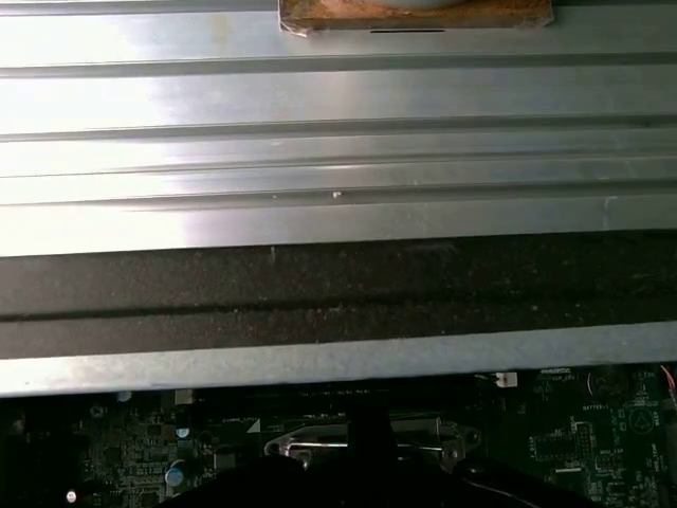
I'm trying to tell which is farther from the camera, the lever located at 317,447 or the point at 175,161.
the point at 175,161
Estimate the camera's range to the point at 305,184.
roughly 23.6 cm
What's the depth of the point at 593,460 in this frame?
roughly 20.0 cm
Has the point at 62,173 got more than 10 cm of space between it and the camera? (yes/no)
yes
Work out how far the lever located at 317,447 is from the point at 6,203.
roughly 21.3 cm
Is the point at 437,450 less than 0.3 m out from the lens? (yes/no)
yes
